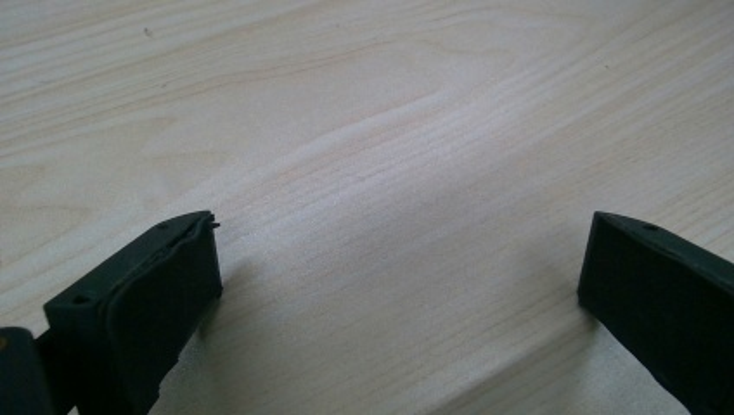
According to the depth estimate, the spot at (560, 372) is 0.089 m from the camera.
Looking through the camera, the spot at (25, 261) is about 0.101 m away.
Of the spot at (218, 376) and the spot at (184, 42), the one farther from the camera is the spot at (184, 42).
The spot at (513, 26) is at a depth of 0.141 m.
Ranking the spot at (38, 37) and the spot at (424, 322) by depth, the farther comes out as the spot at (38, 37).
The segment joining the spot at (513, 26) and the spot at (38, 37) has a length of 0.178 m.
